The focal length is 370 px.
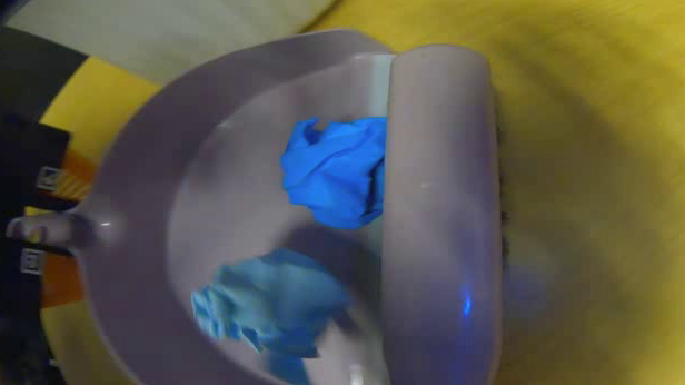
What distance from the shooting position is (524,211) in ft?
0.531

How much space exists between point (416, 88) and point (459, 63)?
0.022 meters

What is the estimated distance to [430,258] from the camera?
9.8 cm

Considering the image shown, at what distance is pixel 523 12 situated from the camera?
0.203 meters

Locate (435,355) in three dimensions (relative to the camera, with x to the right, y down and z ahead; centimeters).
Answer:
(2.5, 5.2, 8.7)

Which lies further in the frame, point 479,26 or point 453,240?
point 479,26

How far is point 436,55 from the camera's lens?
0.419ft

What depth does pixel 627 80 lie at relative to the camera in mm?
162

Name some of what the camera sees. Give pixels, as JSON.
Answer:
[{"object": "broom", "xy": [442, 245]}]

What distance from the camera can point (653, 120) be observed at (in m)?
0.149

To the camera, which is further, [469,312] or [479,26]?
[479,26]

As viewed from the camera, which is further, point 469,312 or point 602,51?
point 602,51

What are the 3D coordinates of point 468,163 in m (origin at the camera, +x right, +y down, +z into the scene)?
(0.039, -0.012, 0.108)

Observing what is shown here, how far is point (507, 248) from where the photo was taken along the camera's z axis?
0.159 metres

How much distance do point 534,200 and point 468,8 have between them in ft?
0.560

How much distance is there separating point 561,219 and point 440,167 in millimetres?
93

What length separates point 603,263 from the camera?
139 mm
